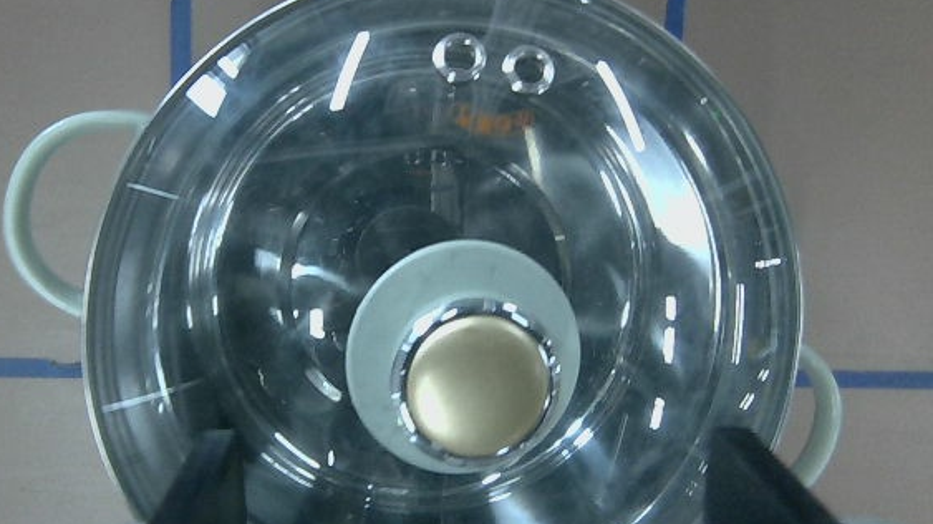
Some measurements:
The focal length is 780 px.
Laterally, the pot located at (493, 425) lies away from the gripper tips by 0.7 cm right.
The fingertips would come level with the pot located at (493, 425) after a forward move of 3.8 cm.
